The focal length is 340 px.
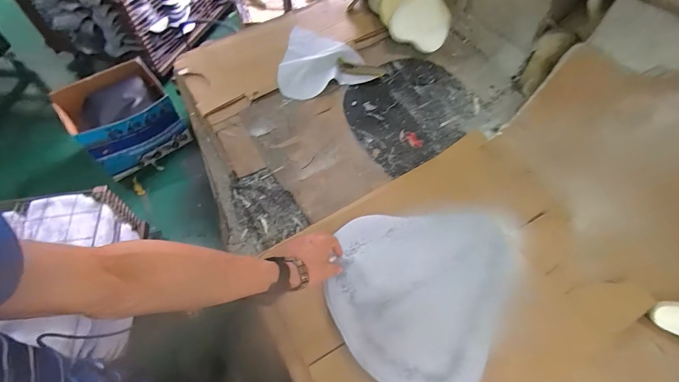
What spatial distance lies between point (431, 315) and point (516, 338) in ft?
0.49

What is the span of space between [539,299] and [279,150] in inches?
25.63

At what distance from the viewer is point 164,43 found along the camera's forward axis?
82.23 inches

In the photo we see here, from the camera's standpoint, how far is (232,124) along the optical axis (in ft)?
3.01

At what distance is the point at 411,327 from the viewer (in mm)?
600

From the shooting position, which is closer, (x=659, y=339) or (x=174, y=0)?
(x=659, y=339)

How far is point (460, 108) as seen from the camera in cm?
91.4

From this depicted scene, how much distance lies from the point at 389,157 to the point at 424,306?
0.37 m

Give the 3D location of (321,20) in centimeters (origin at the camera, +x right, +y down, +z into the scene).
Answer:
(-5.7, -54.7, 109.0)

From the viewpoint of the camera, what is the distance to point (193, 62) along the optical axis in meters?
1.01

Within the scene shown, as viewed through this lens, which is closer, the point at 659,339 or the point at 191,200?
the point at 659,339

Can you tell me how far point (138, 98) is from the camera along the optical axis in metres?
1.67

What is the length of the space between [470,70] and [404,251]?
2.090ft

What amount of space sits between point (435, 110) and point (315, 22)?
0.50 metres

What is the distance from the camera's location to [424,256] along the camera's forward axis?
66.6 cm

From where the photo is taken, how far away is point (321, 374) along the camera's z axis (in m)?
0.60

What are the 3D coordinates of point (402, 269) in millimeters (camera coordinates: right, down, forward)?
(122, 152, 655)

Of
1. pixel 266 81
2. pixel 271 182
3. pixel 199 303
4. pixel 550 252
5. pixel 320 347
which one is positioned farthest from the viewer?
pixel 266 81

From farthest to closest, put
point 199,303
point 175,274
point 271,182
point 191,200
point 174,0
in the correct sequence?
1. point 174,0
2. point 191,200
3. point 271,182
4. point 199,303
5. point 175,274

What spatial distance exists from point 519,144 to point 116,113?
1.79 metres

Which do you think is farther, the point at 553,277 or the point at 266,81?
the point at 266,81

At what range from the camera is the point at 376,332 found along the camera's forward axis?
601 mm

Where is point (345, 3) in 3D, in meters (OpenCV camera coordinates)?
(0.018, -0.587, 1.060)
